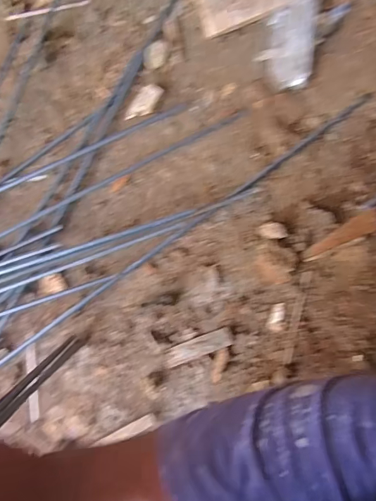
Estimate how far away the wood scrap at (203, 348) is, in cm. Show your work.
Endpoints: (164, 360), (232, 334)
Physical size ≈ 8.8 cm
Apparent size = √((232 − 164)² + (360 − 334)²) = 73 px
Focal length ≈ 390 px
Depth = focal length × physical size / apparent size = 390 × 8.8 / 73 = 47.0 cm
